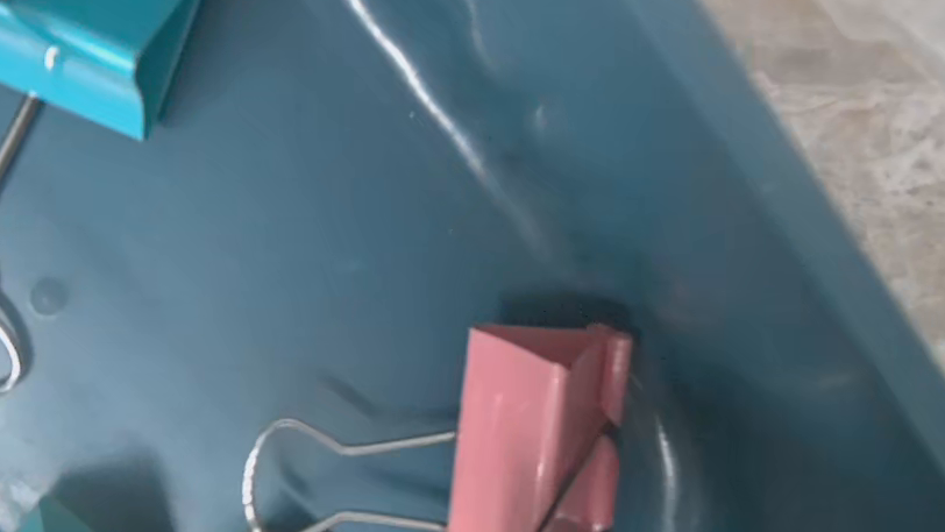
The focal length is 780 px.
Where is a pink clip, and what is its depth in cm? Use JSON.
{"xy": [545, 381], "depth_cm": 10.6}
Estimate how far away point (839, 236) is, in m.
0.07
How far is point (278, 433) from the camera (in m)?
0.13
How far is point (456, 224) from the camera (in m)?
0.13
